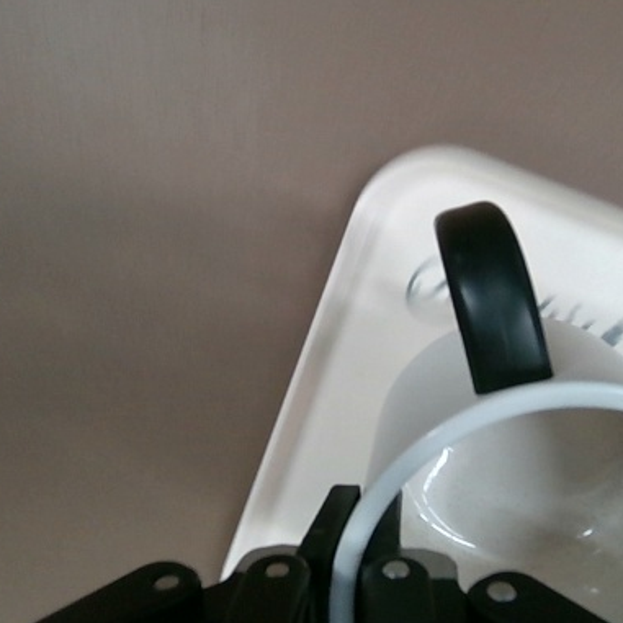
(1) Determine the length of the black loop handle. Use centimetres. Digits only.
Solution: 3.4
(2) The black loop handle: how wide (centimetres)? Digits only.
Solution: 1.4
(3) the depth at the black loop handle (centimetres)? Digits only.
Solution: 11.2
